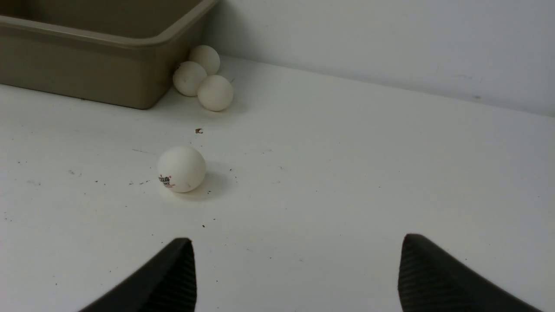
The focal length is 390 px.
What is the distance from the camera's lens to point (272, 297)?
0.276 metres

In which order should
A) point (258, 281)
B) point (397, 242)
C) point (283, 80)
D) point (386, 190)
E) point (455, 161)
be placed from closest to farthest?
point (258, 281) < point (397, 242) < point (386, 190) < point (455, 161) < point (283, 80)

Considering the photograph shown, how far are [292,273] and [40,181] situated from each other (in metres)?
0.234

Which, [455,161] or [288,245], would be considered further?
[455,161]

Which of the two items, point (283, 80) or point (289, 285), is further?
point (283, 80)

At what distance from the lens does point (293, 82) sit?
559mm

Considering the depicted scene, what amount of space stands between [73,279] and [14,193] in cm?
11.3

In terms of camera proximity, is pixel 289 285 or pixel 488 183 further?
pixel 488 183

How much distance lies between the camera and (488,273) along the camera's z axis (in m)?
0.315

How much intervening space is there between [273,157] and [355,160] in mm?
88

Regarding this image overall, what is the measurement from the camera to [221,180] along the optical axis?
369mm

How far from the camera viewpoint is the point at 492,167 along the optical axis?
441 millimetres

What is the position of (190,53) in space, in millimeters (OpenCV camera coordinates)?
(-123, -141, 505)

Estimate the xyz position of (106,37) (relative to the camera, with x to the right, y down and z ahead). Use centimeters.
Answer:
(-17.1, -12.0, 37.7)

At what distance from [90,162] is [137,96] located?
9.8cm

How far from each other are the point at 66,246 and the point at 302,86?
361 mm

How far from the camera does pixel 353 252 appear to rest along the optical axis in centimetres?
31.7

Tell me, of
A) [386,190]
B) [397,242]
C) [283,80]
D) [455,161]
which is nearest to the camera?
[397,242]

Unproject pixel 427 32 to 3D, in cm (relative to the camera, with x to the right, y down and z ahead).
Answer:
(19.0, -17.6, 53.3)

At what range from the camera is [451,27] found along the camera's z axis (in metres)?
0.524

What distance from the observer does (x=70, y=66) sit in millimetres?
423

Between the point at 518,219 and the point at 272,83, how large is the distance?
0.338 m

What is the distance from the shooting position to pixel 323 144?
43.8 cm
